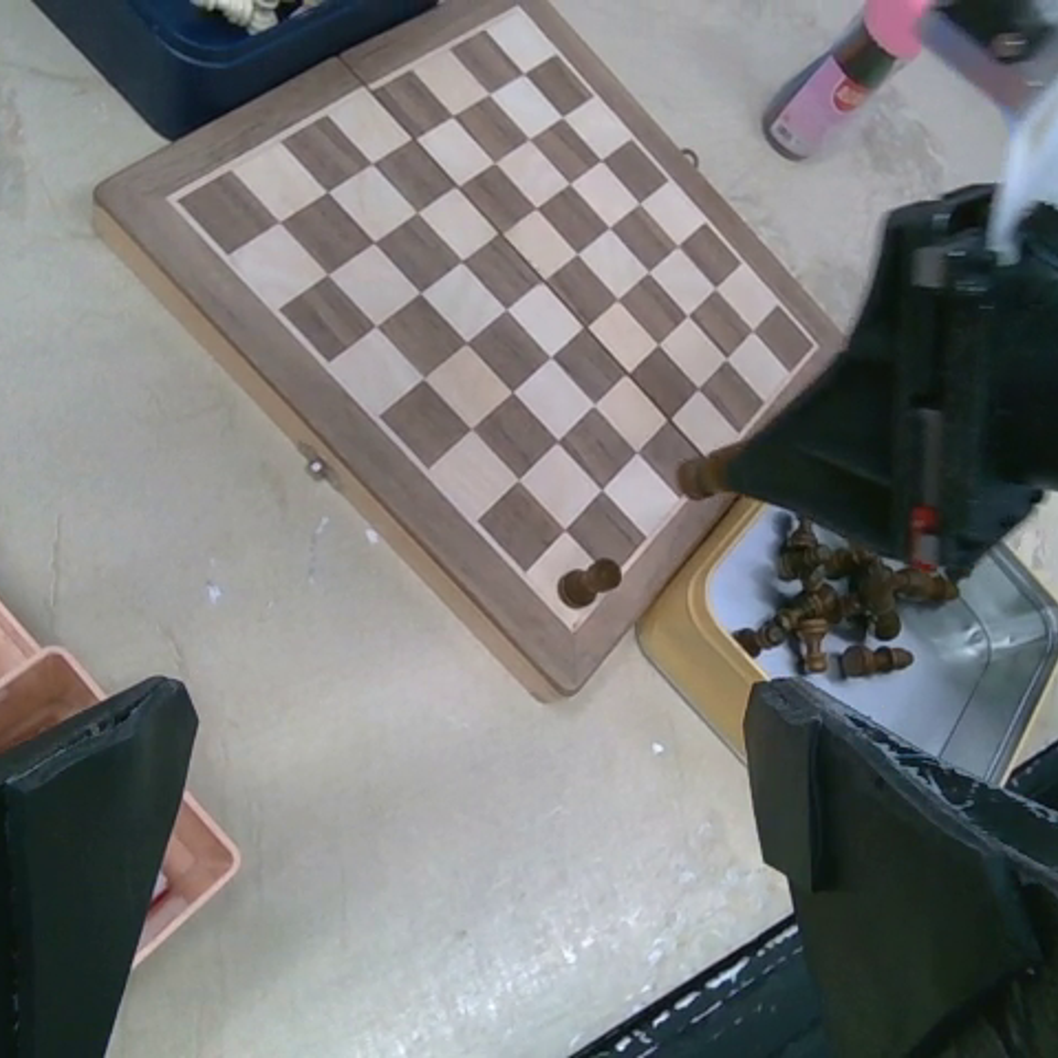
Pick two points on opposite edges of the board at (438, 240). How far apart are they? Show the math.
Actual span ≈ 28.5 cm
Endpoints: (292, 84), (708, 528)
Span in the image = √((708 - 292)² + (528 - 84)²) = 608 px
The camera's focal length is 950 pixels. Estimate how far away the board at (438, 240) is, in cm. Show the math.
Distance from the camera = focal length × actual span / span in the image = 950 × 28.5 / 608 = 44.5 cm
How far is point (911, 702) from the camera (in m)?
0.517
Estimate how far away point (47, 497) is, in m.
0.361
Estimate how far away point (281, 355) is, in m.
0.393
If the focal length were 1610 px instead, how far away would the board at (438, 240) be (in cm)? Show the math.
Distance from the camera = focal length × actual span / span in the image = 1610 × 28.5 / 608 = 75.5 cm
